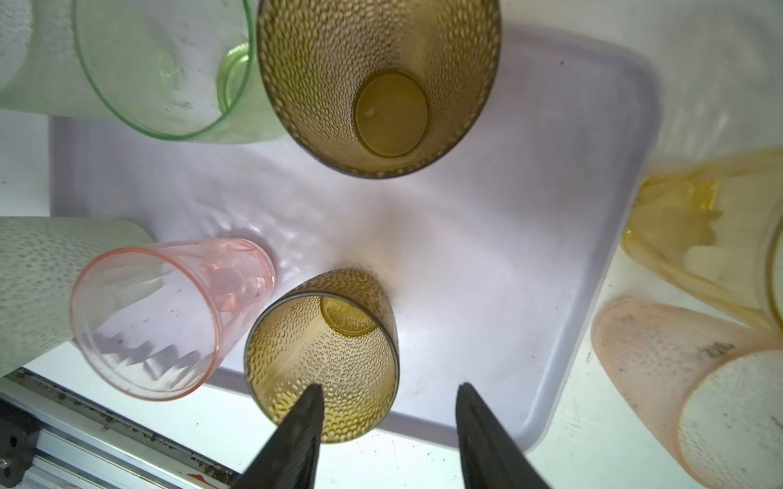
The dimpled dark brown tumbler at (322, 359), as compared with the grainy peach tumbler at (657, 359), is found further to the left in the image.
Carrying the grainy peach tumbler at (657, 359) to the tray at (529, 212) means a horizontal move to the left in the frame.
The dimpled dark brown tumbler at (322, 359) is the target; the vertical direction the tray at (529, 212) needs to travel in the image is down.
